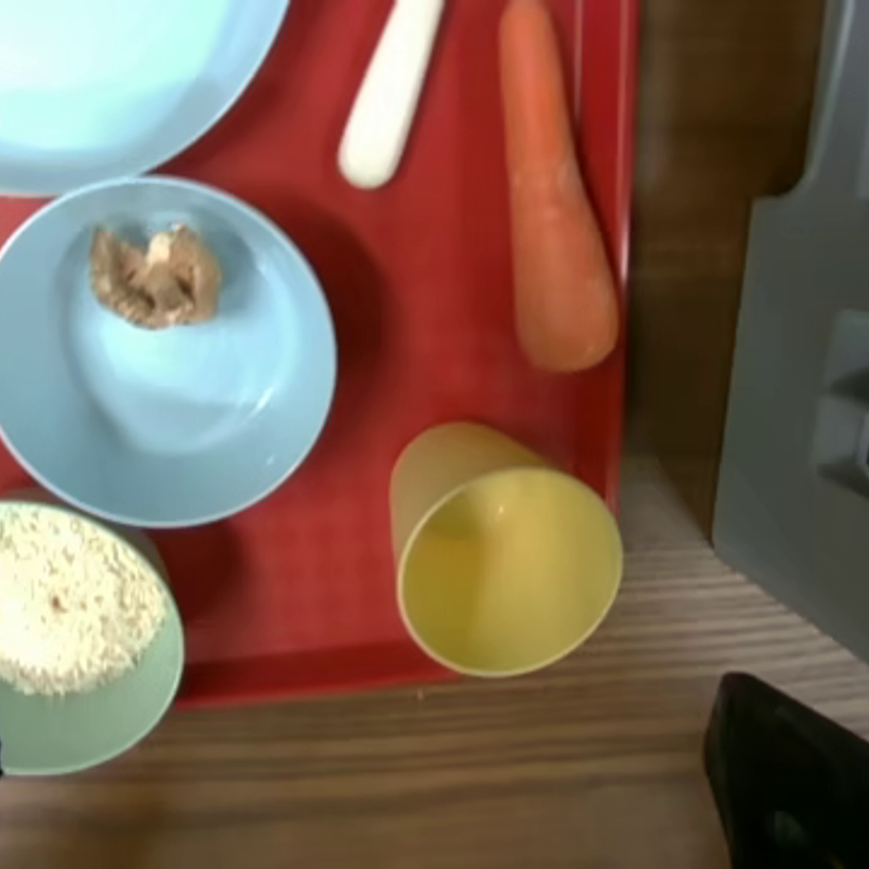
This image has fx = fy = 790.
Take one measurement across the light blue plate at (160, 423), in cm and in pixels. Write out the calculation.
Real span ~ 11.9 cm
Edges: (154, 177), (154, 525)
Span in the image = 525 - 177 = 348 px
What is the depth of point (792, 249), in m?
0.288
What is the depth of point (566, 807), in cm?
40.4
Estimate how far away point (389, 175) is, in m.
0.285
